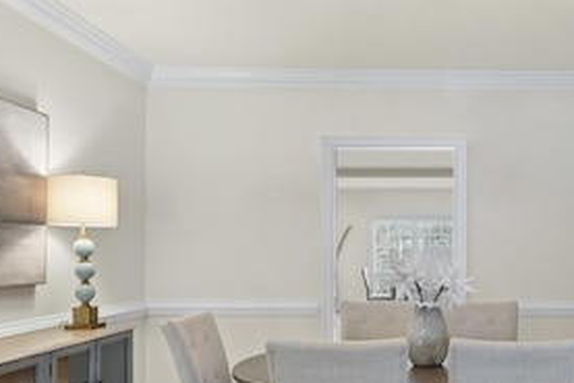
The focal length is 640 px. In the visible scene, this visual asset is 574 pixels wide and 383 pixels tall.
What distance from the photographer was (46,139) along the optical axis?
3.58 meters

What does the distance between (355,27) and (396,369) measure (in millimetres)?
2342

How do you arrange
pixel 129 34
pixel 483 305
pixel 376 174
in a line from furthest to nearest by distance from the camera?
pixel 376 174 → pixel 129 34 → pixel 483 305

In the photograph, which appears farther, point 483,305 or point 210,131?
point 210,131

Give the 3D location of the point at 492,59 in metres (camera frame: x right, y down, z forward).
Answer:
(1.37, -0.86, 4.21)

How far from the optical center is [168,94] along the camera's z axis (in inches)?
190

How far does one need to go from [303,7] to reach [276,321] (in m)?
2.18

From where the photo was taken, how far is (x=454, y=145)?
4534 mm

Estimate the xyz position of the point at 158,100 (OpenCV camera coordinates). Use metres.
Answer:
(-0.89, -0.62, 4.83)

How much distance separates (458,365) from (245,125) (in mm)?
3101

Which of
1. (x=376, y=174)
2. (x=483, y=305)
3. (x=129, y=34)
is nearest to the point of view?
(x=483, y=305)

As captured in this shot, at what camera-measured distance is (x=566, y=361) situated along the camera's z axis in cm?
188

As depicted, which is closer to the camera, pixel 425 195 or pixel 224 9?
pixel 224 9

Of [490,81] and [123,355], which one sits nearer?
[123,355]

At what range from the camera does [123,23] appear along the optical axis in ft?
12.8

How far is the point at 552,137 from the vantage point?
4.45 m

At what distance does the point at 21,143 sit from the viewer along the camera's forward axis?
3352 millimetres

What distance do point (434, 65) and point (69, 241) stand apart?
2574mm

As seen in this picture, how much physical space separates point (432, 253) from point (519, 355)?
28.4 inches

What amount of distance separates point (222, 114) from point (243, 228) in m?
0.82

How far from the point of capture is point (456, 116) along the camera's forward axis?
14.9 feet

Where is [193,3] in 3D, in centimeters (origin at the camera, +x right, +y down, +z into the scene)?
(-46, -95, 353)

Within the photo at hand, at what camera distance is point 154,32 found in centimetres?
401
